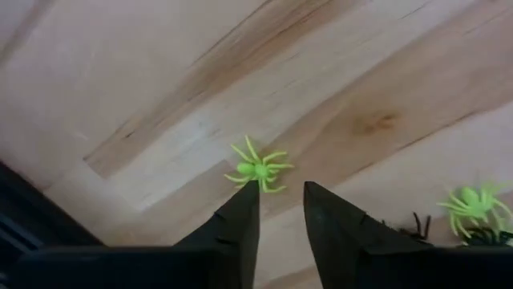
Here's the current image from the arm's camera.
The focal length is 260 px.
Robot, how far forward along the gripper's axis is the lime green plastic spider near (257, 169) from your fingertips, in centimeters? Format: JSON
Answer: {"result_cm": 2.1}
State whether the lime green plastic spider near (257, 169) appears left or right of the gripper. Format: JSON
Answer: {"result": "left"}
